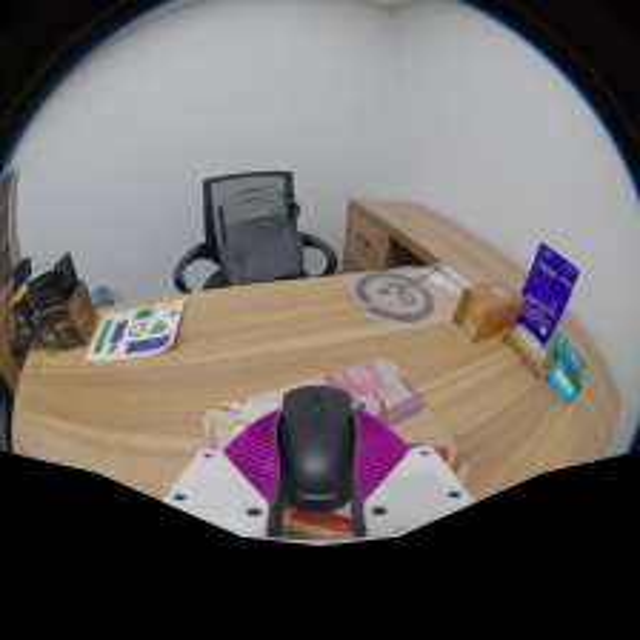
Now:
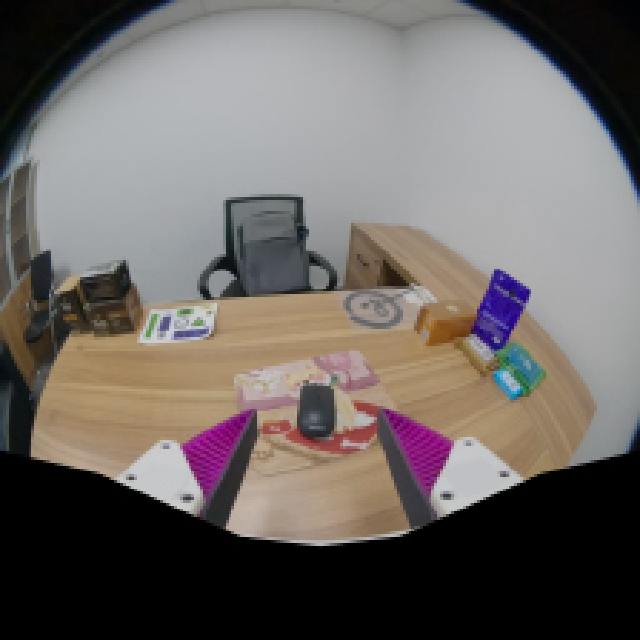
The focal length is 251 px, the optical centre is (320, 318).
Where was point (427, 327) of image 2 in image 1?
[472, 318]
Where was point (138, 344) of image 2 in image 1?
[87, 361]
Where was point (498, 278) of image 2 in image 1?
[544, 255]
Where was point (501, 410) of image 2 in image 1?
[558, 419]
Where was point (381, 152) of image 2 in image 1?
[377, 126]
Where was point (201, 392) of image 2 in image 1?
[157, 440]
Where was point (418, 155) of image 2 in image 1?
[418, 128]
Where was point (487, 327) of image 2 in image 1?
[532, 314]
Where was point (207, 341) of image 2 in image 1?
[167, 355]
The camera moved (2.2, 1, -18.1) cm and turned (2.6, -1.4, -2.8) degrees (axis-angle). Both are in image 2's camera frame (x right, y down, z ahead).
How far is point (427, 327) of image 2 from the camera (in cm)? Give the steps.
Match in image 1: (472, 318)
Lens distortion: too large to triangulate
Estimated depth ~ 54.3 cm
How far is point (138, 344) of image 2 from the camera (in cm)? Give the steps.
Match in image 1: (87, 361)
Lens distortion: too large to triangulate
Estimated depth ~ 46.5 cm
